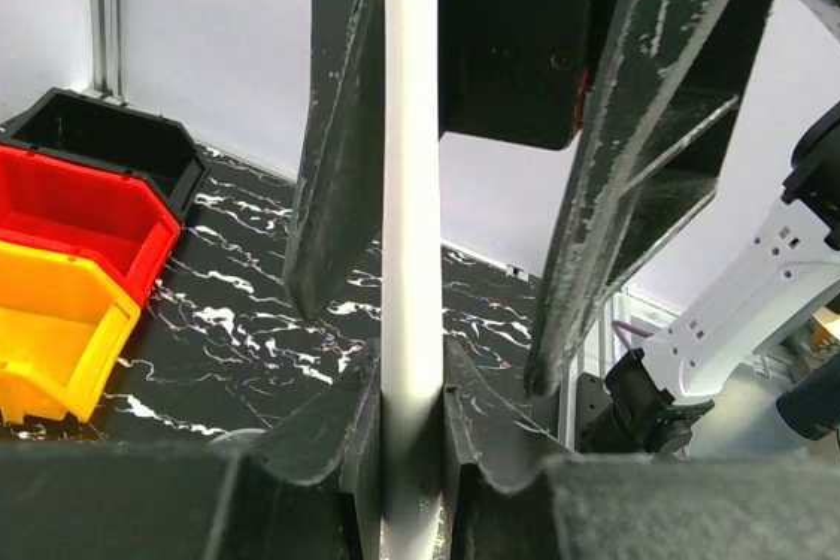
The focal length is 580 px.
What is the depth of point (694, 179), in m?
0.14
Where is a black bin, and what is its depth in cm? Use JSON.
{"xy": [73, 127], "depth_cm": 67.1}
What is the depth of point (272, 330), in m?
0.61
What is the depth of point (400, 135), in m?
0.11
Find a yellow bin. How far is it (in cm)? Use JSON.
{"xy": [36, 324], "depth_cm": 52.3}
